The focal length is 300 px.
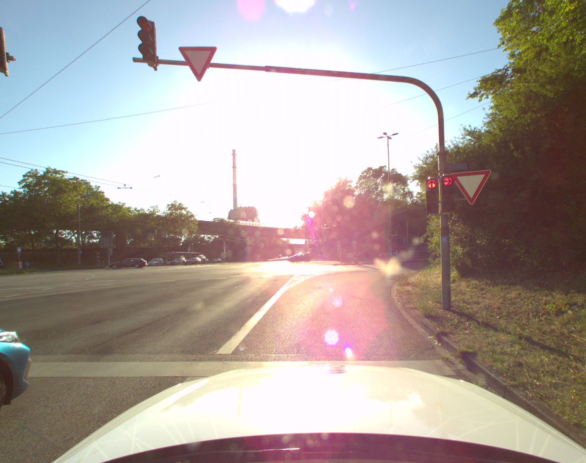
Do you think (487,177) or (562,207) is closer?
(562,207)

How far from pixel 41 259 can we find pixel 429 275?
82.8 meters

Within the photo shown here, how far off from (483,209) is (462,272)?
2901mm

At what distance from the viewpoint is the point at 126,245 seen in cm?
6557

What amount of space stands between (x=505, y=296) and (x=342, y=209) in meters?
69.6

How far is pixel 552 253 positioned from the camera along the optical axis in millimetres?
6888

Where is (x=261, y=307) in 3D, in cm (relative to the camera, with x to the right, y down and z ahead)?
(-84, 211, 831)

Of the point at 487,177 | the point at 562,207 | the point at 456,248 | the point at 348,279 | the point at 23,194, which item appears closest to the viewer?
the point at 562,207

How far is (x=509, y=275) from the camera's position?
25.9ft

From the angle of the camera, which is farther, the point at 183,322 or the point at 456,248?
the point at 456,248

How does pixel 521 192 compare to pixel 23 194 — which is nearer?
pixel 521 192

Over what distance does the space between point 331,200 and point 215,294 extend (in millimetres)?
70060

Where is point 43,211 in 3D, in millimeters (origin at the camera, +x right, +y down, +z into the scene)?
(-43602, -3284, 57185)

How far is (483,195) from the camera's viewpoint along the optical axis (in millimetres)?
8150

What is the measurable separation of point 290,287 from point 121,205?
67.1 metres

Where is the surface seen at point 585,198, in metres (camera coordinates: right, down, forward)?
(7.03, -0.79, 6.70)

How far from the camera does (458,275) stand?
32.9 ft

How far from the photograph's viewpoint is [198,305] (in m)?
9.09

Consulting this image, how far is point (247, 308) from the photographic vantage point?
27.0 ft

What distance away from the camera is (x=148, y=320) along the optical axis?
7.08 m

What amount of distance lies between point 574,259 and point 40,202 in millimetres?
71861

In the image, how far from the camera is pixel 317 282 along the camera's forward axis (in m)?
14.8

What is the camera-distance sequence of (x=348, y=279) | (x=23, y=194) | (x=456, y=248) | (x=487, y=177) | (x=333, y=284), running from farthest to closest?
1. (x=23, y=194)
2. (x=348, y=279)
3. (x=333, y=284)
4. (x=456, y=248)
5. (x=487, y=177)
